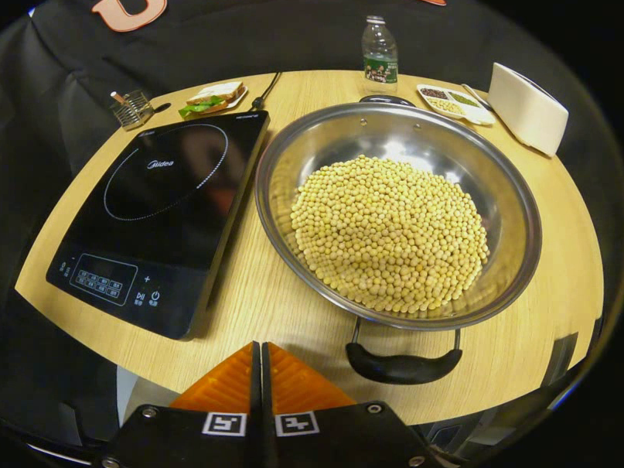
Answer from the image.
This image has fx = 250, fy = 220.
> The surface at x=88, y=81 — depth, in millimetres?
384 mm.
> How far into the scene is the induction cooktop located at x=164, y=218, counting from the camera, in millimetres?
207 mm.
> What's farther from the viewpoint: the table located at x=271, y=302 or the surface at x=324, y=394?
The table located at x=271, y=302.
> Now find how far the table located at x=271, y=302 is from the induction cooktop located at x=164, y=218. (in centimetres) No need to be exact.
14 cm.
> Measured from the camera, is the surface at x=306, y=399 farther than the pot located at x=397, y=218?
No.
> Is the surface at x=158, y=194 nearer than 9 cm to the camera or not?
No.
